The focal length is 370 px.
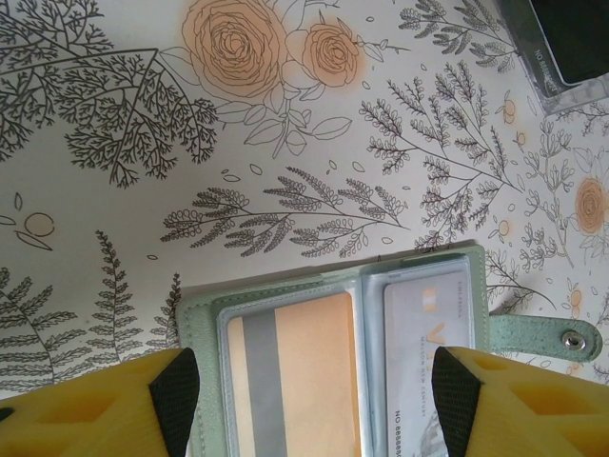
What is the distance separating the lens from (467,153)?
7.77 inches

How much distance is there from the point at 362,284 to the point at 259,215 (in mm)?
55

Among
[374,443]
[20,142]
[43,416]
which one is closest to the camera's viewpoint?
[43,416]

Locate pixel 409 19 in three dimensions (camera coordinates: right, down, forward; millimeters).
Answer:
(49, -100, 176)

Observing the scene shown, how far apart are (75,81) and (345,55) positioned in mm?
104

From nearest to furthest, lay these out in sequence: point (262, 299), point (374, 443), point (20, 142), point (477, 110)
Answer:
point (20, 142), point (262, 299), point (374, 443), point (477, 110)

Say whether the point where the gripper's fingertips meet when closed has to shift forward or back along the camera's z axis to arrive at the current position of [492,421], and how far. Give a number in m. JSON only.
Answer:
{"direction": "back", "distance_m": 0.029}

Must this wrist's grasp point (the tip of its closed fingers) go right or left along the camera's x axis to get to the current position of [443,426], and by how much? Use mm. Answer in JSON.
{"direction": "right", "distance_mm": 31}

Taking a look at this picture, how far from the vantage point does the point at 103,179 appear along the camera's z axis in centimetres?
11.9

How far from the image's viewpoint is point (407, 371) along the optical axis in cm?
16.7

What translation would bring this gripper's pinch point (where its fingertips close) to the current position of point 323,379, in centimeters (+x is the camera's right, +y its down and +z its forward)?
(0.4, 2.7, 5.6)

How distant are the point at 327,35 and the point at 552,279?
0.677 feet

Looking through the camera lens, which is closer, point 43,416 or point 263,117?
point 43,416

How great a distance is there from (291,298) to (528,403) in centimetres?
8.9

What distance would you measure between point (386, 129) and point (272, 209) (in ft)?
0.225

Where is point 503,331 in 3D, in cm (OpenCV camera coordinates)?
(10.9, 5.7, 20.5)

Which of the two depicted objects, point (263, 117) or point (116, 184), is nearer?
point (116, 184)

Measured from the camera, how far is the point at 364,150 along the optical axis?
0.545ft

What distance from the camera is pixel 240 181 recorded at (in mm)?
140

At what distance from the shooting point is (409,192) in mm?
179

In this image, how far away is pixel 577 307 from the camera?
25.4cm

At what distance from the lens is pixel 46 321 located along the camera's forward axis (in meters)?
0.112

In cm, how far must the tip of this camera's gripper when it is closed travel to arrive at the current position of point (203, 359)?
5.6

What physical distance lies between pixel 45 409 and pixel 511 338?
212 mm

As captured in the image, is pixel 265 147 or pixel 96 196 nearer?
pixel 96 196

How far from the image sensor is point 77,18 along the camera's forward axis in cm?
11.4

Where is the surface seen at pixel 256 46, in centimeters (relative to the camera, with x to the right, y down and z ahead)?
(-2.0, -7.0, 14.1)
